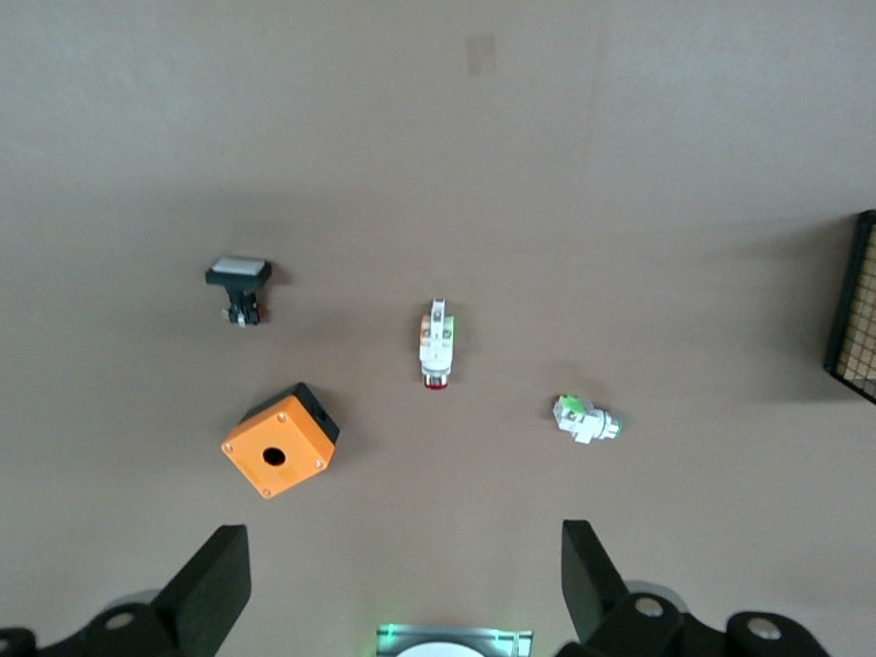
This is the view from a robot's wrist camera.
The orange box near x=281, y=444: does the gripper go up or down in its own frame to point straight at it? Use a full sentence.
In the end effector's frame, pointing straight at the orange box near x=281, y=444 requires the gripper to move down.
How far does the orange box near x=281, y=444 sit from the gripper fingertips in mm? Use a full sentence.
The separation between the fingertips and the orange box near x=281, y=444 measures 360 mm.
